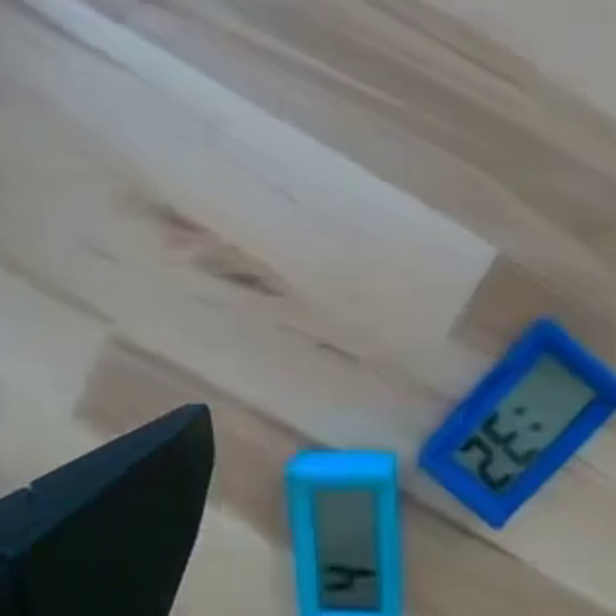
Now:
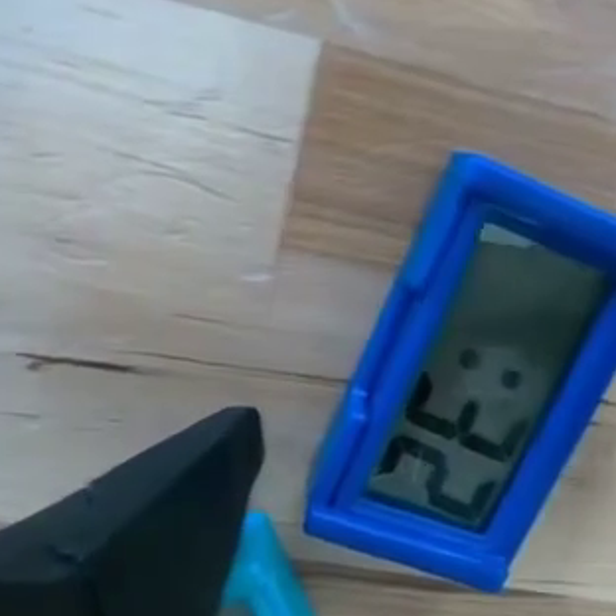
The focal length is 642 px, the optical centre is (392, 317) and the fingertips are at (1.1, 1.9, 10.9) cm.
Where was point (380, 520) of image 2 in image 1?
[454, 472]
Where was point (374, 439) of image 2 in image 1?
[462, 434]
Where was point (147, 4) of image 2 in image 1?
[431, 215]
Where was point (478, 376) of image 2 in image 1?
[521, 420]
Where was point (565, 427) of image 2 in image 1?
[553, 460]
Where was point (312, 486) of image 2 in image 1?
[427, 446]
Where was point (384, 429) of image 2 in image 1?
[468, 431]
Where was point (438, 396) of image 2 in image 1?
[499, 423]
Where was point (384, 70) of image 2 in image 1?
[522, 273]
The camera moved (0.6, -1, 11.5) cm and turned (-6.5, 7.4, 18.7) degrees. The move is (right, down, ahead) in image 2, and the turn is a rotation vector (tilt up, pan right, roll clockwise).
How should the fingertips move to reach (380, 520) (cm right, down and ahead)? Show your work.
Match in image 1: (454, 472)
Lens distortion: small
With the camera's turn undone = (454, 472) rotated by (6.5, -7.4, -18.7) degrees = (405, 383)
Disparity in y = 383 - 520 = -137 px
Pixels from centre = 383 - 317 = 66 px
Depth = (focal length × move down - pixels from centre × move ahead) / disparity = (642 × (-1) - 66 × 11.5) / (-137) = (-642 - 759) / (-137) = -1401 / (-137) = 10.2 cm
Right of the camera = (x - centre x) × depth / focal length = (380 - 392) × 10.2 / 642 = -0.2 cm
Down from the camera = (y - centre y) × depth / focal length = (520 - 317) × 10.2 / 642 = 3.2 cm
From the fingertips = (right, down, depth) - fingertips = (-0.2, 3.2, 10.2) - (1.1, 1.9, 10.9) = (-1.3, 1.3, -0.7) cm
Would the fingertips close on that exact spot? maybe
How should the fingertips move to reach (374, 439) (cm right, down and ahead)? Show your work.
Match in image 1: (462, 434)
Lens distortion: small
With the camera's turn undone = (462, 434) rotated by (6.5, -7.4, -18.7) degrees = (401, 346)
Disparity in y = 346 - 439 = -93 px
Pixels from centre = 346 - 317 = 29 px
Depth = (focal length × move down - pixels from centre × move ahead) / disparity = (642 × (-1) - 29 × 11.5) / (-93) = (-642 - 333.5) / (-93) = -975.5 / (-93) = 10.5 cm
Right of the camera = (x - centre x) × depth / focal length = (374 - 392) × 10.5 / 642 = -0.3 cm
Down from the camera = (y - centre y) × depth / focal length = (439 - 317) × 10.5 / 642 = 2.0 cm
From the fingertips = (right, down, depth) - fingertips = (-0.3, 2.0, 10.5) - (1.1, 1.9, 10.9) = (-1.4, 0.1, -0.4) cm
Would the fingertips close on that exact spot? yes
